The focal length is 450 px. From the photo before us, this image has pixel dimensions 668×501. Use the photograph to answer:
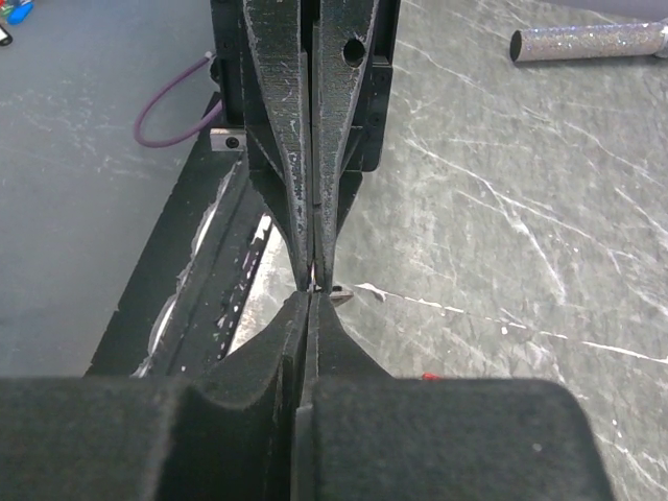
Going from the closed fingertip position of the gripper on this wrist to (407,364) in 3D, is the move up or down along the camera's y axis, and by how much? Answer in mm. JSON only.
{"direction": "down", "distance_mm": 91}

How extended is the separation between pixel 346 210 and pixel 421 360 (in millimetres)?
285

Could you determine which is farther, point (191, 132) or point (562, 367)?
point (191, 132)

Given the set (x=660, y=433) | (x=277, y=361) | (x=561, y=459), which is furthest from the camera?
(x=660, y=433)

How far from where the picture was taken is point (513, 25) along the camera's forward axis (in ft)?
2.103

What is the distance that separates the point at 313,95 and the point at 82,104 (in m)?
0.520

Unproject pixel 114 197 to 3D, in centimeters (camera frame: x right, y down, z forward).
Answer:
(-24.5, -5.9, 49.8)

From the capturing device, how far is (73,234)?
1.565 feet

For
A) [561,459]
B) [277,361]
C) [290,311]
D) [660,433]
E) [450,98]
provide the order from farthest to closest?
[450,98] > [660,433] > [290,311] > [277,361] > [561,459]

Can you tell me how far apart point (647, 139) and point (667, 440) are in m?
0.352

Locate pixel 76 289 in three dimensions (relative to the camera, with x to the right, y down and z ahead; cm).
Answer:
(-26.0, 4.0, 45.0)

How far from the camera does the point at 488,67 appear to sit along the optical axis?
23.80 inches

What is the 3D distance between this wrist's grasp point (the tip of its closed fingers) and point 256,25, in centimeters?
9.5

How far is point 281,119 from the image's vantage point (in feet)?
0.493

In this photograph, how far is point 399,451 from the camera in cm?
3.0

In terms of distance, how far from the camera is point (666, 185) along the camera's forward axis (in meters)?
0.529

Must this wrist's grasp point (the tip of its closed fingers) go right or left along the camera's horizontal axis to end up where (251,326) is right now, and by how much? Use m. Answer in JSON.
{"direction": "left", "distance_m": 0.073}

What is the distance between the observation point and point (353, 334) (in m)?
0.443

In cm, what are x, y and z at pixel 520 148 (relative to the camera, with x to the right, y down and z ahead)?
(22.4, -12.2, 54.6)

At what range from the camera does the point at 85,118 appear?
54.5 cm

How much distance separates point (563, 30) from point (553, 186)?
223mm

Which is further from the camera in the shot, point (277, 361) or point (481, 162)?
point (481, 162)

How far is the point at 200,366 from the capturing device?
423 millimetres

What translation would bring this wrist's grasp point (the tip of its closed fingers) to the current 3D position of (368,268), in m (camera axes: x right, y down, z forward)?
(0.044, 0.001, 0.324)

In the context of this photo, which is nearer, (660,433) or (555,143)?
(660,433)

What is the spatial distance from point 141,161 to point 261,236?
0.173 m

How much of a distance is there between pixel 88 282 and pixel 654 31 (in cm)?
74.6
